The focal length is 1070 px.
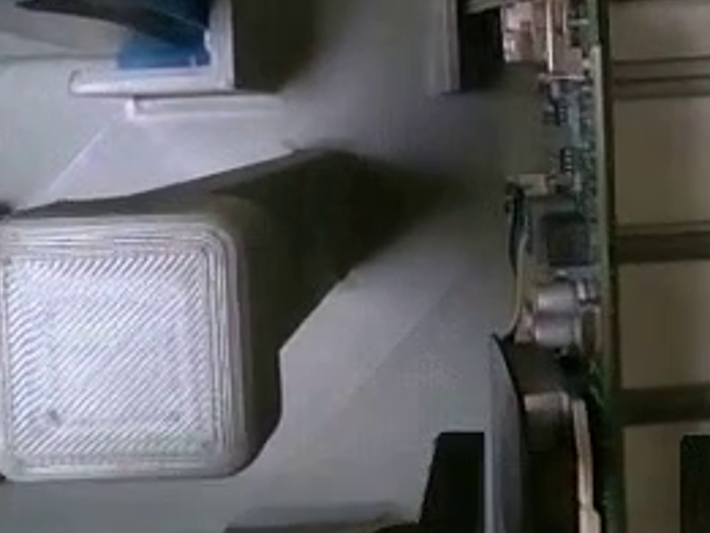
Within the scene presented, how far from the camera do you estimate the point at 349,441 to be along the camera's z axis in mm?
261

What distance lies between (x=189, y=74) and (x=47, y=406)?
0.11m

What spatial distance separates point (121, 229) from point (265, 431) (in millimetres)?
27

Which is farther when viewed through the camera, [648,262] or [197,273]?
[648,262]

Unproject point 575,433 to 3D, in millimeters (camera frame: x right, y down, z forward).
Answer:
(36, 27, 177)

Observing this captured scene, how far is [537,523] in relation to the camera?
0.18 m

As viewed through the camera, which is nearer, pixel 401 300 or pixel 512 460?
pixel 512 460

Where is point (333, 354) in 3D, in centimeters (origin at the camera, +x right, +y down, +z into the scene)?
(-0.4, 2.0, 25.8)

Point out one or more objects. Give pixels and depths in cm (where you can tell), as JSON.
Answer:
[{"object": "gpu", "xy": [559, 159]}, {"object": "grey parts holder", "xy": [374, 295], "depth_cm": 25.5}]

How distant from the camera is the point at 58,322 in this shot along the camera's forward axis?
0.380 ft

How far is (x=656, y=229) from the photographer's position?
251 mm

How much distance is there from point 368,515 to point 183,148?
0.317 ft

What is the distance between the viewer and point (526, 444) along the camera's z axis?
179mm

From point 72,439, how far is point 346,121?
5.72 inches

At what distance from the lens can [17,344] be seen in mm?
117

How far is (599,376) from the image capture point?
0.18m

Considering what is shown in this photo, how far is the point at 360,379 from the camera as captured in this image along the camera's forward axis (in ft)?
0.85

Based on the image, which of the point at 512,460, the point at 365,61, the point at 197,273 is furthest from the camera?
the point at 365,61
